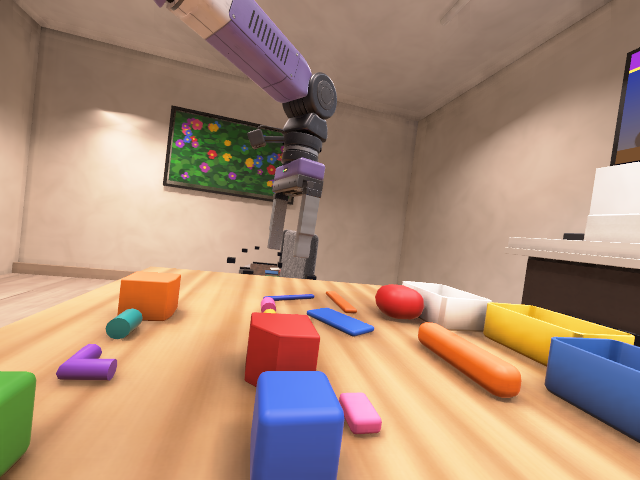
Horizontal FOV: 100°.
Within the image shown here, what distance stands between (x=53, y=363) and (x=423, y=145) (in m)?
4.76

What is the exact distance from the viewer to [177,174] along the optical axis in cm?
362.7

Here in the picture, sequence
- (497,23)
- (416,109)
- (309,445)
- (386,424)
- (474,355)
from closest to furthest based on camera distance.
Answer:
(309,445), (386,424), (474,355), (497,23), (416,109)

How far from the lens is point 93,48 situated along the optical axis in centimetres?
340.9

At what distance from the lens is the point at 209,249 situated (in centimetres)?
386.4

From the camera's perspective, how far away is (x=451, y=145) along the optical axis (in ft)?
11.99

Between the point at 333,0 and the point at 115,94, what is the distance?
2.98 meters

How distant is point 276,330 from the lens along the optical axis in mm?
198

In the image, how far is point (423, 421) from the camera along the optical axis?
0.611 feet

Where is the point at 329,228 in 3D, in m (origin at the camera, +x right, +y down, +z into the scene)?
(0.149, -0.181, 4.264)

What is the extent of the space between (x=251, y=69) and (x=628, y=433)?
0.54 metres

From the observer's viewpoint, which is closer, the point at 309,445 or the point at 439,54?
the point at 309,445

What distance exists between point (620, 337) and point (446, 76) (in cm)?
380.0

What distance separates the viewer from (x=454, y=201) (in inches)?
136.84

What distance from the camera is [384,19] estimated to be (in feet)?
8.30

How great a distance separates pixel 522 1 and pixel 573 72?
0.72 metres

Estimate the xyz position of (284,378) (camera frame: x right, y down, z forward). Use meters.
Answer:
(-0.019, 0.074, 0.145)

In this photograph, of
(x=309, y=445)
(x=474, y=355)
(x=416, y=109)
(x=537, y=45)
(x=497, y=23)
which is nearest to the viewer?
(x=309, y=445)

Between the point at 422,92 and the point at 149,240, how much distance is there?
13.781 ft

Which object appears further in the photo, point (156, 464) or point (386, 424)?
point (386, 424)

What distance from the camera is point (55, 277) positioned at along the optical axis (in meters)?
3.32

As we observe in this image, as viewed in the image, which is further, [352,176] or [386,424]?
[352,176]

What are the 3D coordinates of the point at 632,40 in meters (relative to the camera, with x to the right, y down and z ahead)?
(2.223, -1.419, 1.927)
